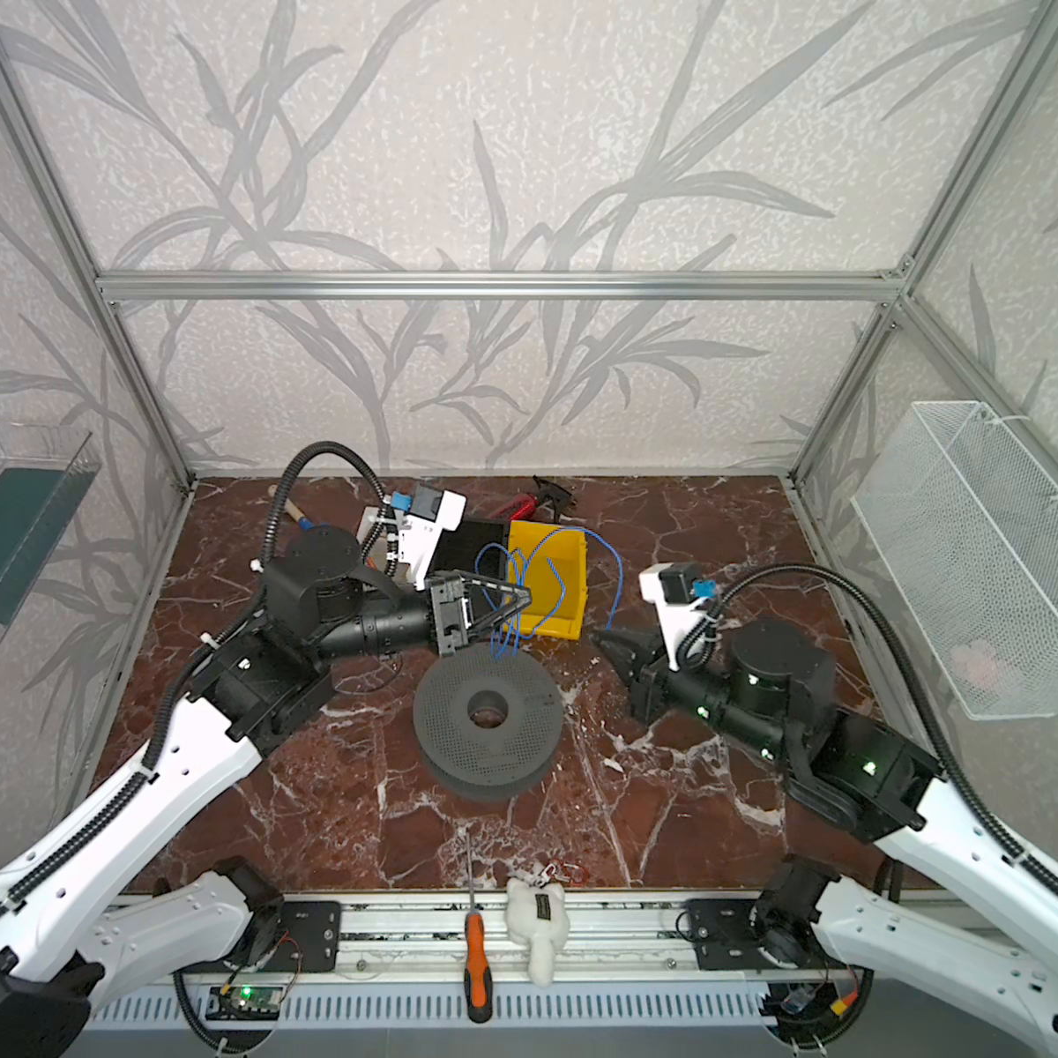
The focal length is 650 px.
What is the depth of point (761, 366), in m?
1.11
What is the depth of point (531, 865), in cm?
80.4
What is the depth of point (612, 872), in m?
0.80
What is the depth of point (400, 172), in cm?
86.7
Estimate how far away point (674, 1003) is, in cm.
71.6
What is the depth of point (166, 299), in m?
1.00
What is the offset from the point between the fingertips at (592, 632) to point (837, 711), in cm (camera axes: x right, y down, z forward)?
17.4, 4.3, -13.9
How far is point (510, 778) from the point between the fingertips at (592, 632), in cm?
25.4
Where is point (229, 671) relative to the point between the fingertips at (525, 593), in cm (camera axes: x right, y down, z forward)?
-23.4, 4.8, -10.7
